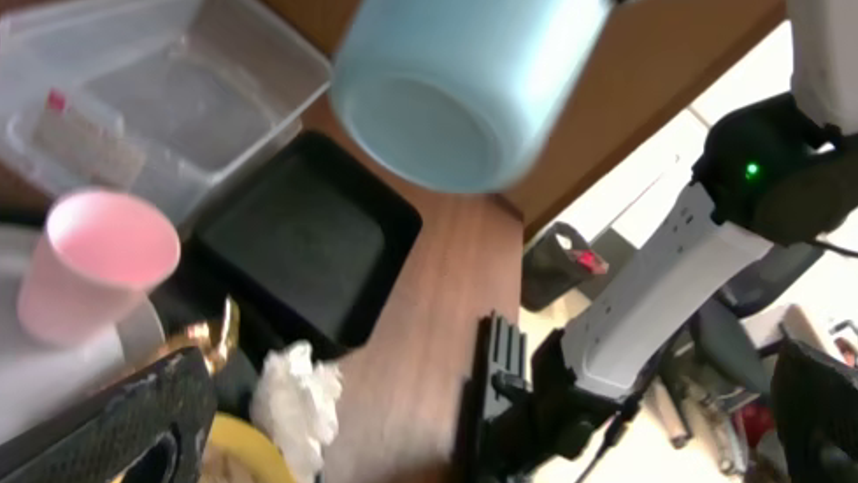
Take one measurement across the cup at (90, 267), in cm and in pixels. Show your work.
Real size ~ 7.3 cm
Opposite edges: (46, 223), (133, 310)
Size in pixels = sqrt((133 - 46)**2 + (310 - 223)**2) = 123 px
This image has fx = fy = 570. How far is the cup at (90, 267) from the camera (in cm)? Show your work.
Distance from the camera = focal length * real size / size in pixels = 570 * 7.3 / 123 = 33.8 cm
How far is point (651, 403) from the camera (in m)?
2.894
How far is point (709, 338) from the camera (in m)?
2.609
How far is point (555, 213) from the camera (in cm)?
105.8
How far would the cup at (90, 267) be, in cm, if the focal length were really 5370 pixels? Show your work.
Distance from the camera = focal length * real size / size in pixels = 5370 * 7.3 / 123 = 318.7 cm
